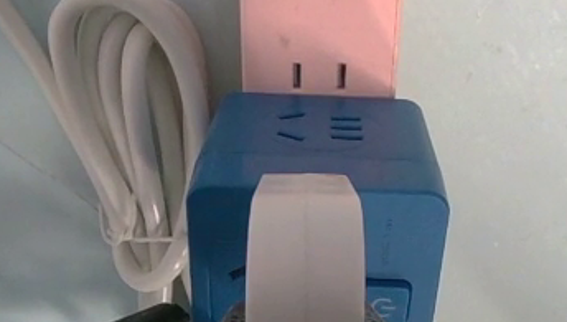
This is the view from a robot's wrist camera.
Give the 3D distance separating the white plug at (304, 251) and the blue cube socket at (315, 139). The distance is about 3.2 in.
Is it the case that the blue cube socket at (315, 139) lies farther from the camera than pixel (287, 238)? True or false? True.
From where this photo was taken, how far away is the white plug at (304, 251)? That's 4.0 in.
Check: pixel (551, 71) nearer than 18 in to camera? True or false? True.
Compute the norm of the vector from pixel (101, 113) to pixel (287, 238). 5.3 in
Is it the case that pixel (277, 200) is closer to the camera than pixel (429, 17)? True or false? True.
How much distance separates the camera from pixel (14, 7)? That's 8.9 in.
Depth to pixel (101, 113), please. I'd estimate 8.7 in.
